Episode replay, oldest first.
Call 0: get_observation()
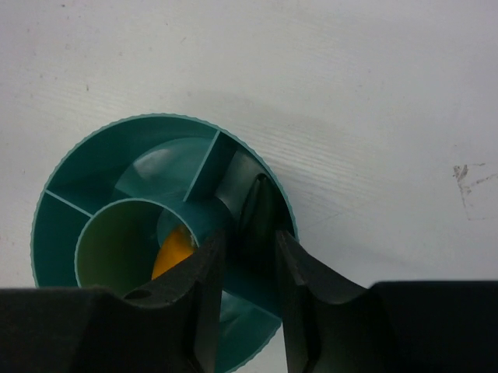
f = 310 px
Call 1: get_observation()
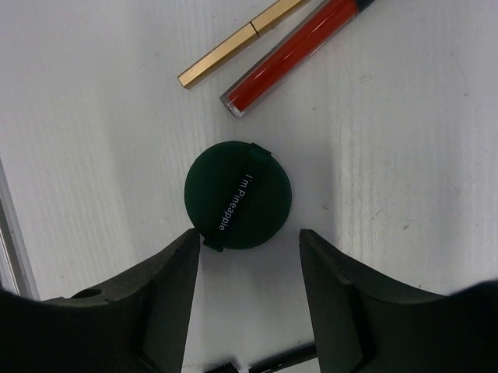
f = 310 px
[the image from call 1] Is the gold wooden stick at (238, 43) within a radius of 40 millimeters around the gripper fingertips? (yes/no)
no
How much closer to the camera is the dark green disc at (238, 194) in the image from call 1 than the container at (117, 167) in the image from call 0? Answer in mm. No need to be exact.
83 millimeters
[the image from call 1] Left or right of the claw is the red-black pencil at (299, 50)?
right
